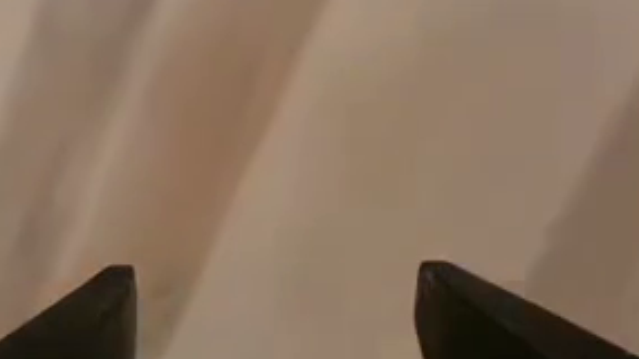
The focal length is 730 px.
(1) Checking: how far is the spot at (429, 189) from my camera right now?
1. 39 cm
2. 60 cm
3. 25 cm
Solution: 3
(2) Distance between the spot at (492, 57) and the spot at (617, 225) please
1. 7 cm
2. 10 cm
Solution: 1
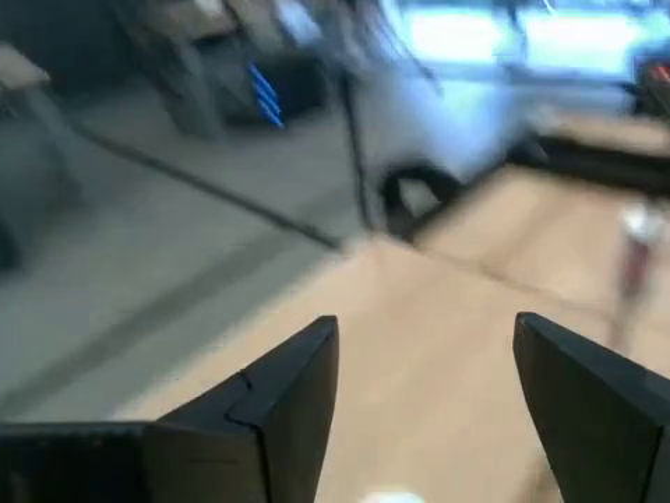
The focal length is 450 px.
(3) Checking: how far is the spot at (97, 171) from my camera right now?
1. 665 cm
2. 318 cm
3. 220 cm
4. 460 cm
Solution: 2
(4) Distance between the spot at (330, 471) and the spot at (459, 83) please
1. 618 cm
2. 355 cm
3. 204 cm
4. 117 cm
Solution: 2
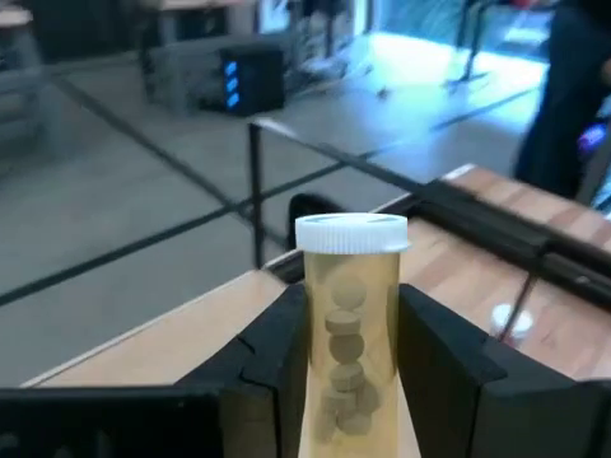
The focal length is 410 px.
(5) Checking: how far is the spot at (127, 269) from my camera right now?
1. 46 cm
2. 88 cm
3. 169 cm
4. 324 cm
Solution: 3
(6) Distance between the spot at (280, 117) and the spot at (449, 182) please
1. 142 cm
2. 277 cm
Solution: 2
